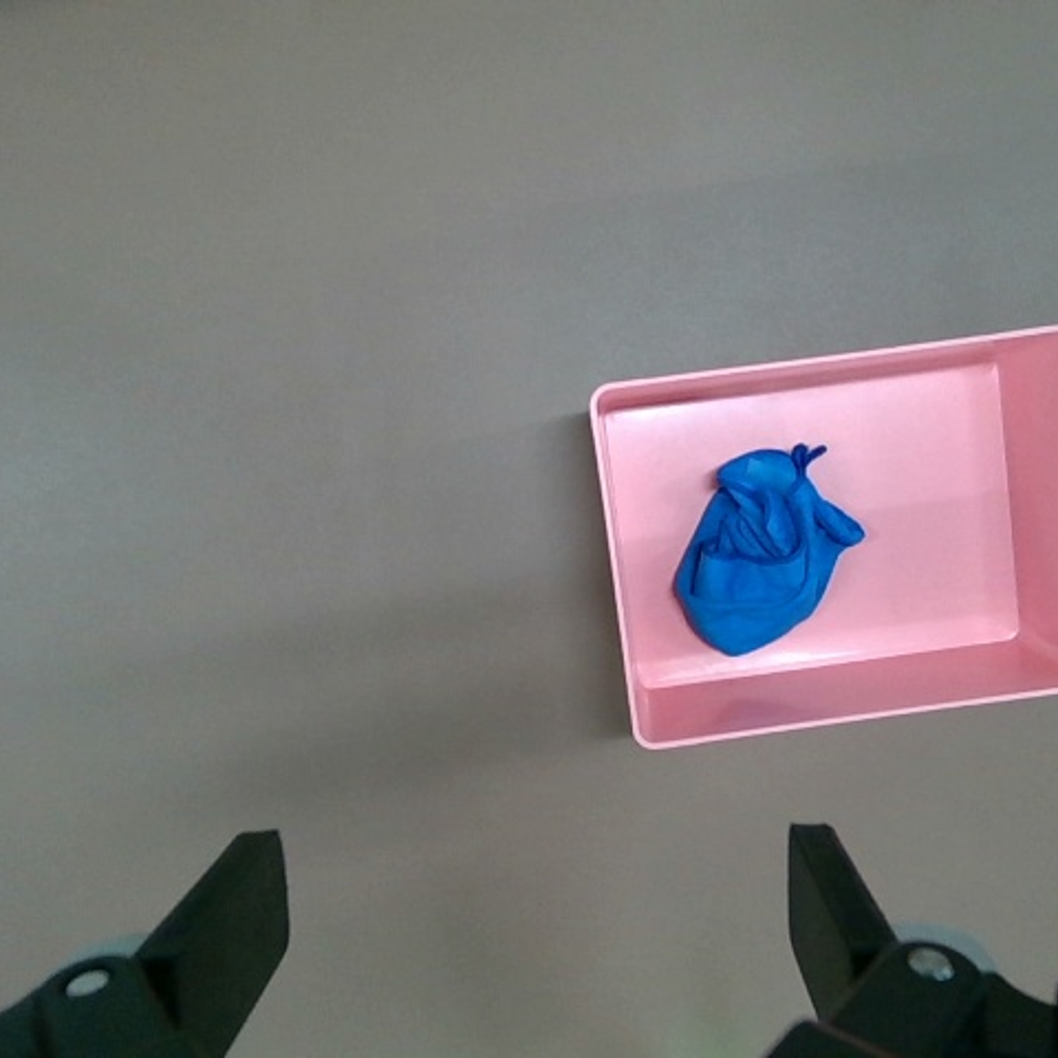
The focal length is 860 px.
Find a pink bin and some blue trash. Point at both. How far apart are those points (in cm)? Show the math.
Pink bin: at (1048, 508), depth ~ 59.6 cm
Blue trash: at (765, 552), depth ~ 61.1 cm
Difference across the image ~ 19.9 cm
Depth difference = 61.1 - 59.6 = 1.5 cm
Total distance = sqrt(difference across the image**2 + depth difference**2) = sqrt(19.9**2 + 1.5**2) = 20.0 cm
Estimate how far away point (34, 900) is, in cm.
67.6
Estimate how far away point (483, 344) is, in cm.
62.8
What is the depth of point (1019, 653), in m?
0.633
